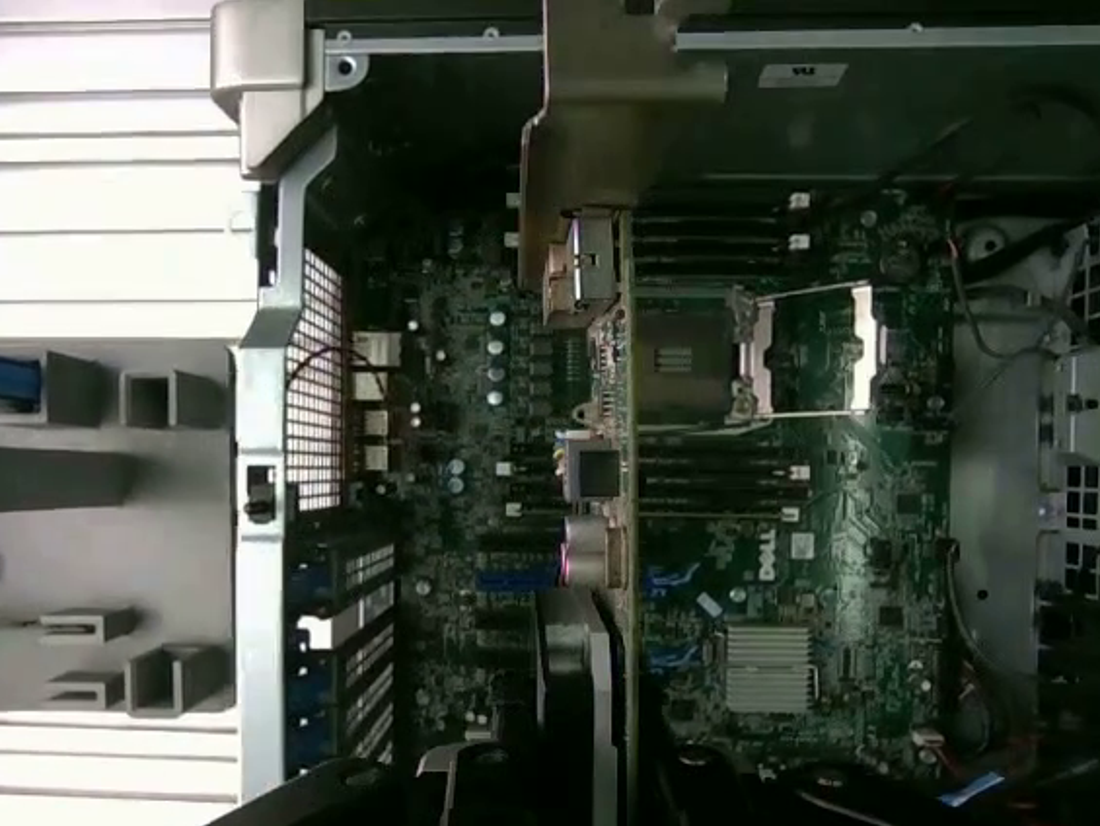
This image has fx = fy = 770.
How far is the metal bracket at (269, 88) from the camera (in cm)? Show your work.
Actual size ≈ 4.0 cm
Opposite edges: (211, 88), (324, 88)
Size in pixels = 324 − 211 = 113 px
Distance from the camera = focal length × actual size ÷ size in pixels = 770 × 4.0 ÷ 113 = 27.3 cm
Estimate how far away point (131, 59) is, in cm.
43.3
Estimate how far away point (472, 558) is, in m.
0.40
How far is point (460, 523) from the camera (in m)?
0.40
